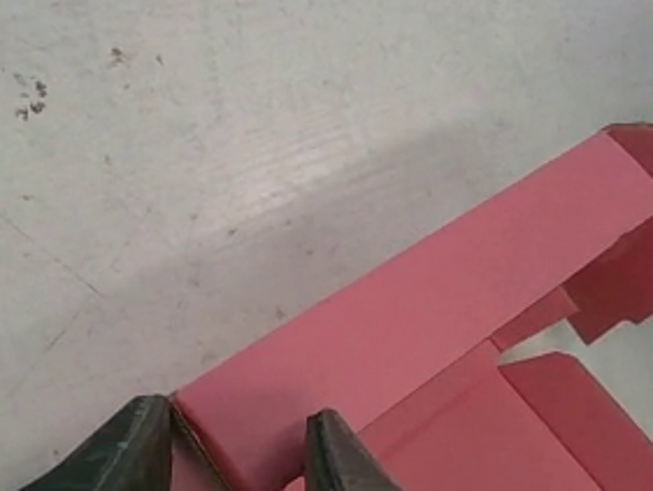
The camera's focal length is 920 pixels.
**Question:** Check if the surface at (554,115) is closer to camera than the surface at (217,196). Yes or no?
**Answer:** no

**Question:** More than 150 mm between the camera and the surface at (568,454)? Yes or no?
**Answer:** yes

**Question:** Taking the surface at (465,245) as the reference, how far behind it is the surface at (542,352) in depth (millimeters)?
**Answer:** approximately 105 mm

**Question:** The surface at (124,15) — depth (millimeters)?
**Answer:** approximately 241 mm

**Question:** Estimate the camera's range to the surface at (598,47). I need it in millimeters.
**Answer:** approximately 337 mm

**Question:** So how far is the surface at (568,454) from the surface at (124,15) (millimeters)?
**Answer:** approximately 170 mm

